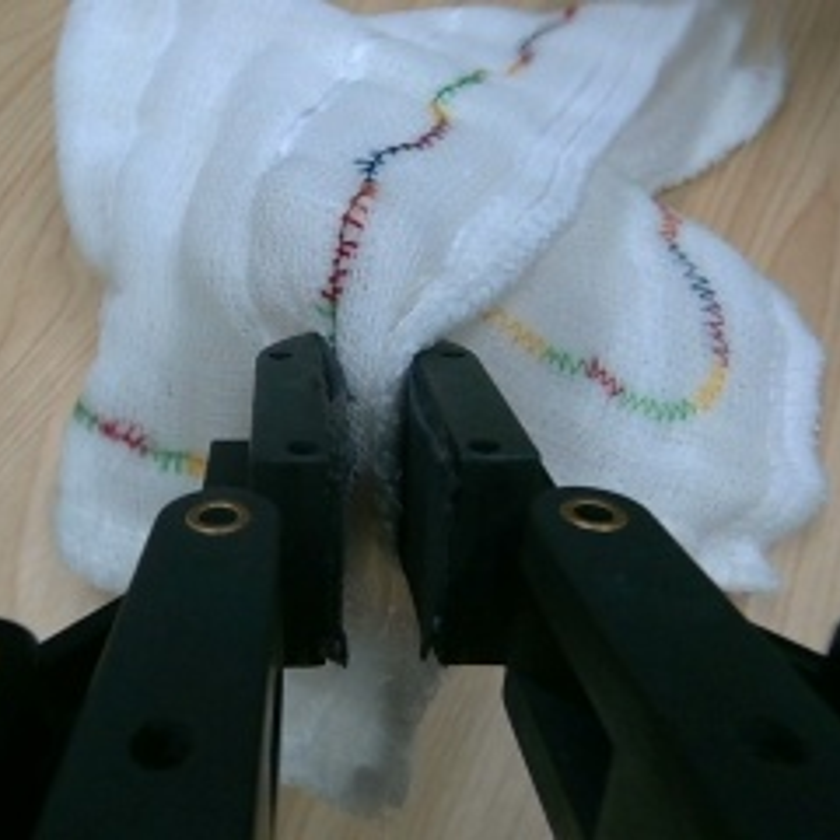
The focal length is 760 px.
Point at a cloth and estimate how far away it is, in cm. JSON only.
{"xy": [372, 180], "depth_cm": 11.3}
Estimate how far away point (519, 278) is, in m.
0.11
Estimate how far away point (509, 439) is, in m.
0.08
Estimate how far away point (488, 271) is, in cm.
10.7
